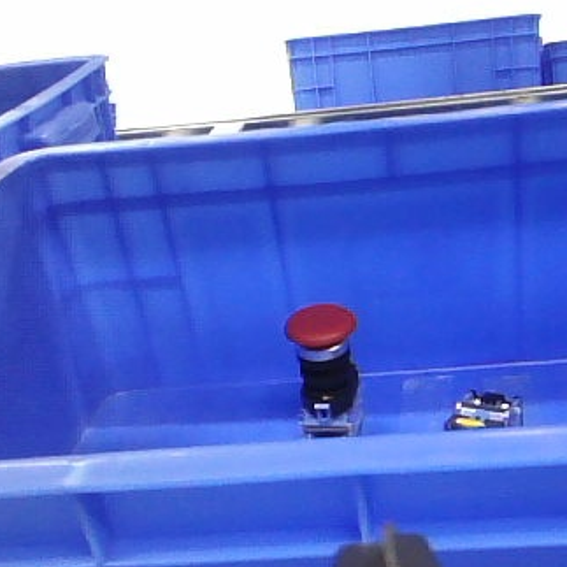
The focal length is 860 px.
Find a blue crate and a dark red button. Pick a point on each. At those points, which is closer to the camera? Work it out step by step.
Blue crate: at (78, 518), depth ≈ 21.0 cm
Dark red button: at (323, 325), depth ≈ 44.8 cm
Compare the depths: 21.0 < 44.8
Closer: blue crate
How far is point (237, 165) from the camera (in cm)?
47.7
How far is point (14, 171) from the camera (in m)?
0.464
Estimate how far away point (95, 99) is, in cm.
73.0
